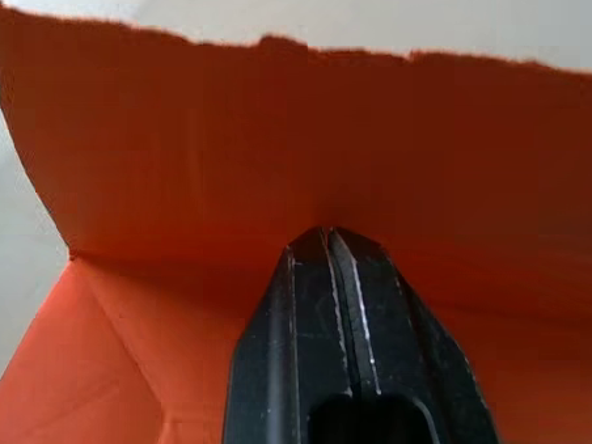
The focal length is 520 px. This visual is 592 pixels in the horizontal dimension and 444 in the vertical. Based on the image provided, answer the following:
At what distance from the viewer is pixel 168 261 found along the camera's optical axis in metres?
0.117

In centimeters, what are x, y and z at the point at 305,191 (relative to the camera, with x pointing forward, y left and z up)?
(9.0, -0.2, 0.5)

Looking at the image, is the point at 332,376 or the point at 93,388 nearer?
the point at 332,376

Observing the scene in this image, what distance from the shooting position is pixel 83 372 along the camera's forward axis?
0.106m

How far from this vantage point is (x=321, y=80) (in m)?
0.071

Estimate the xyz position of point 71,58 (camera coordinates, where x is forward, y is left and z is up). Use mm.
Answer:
(70, 31, 23)

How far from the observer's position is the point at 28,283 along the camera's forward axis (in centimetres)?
11.5

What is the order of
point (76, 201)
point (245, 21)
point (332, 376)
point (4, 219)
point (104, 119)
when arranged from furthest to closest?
point (245, 21) > point (4, 219) > point (76, 201) > point (104, 119) > point (332, 376)

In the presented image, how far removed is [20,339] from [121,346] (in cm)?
2.1

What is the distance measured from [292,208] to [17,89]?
4.8cm

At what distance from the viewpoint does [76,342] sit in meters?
0.110

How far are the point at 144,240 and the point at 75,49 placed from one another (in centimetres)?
5.0

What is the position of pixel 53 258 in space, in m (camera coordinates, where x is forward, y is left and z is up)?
(0.119, 0.056, -0.009)

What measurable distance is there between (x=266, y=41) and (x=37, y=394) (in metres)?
0.086

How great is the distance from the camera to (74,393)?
0.104 meters

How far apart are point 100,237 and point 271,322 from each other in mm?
63

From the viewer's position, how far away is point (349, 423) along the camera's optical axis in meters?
0.058

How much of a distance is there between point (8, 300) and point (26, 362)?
14 mm

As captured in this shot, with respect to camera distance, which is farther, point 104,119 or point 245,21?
point 245,21

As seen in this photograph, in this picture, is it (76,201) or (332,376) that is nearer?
(332,376)

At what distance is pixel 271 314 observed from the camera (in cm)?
6.8

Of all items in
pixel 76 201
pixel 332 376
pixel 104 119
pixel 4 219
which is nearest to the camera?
pixel 332 376

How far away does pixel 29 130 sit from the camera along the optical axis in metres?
0.083
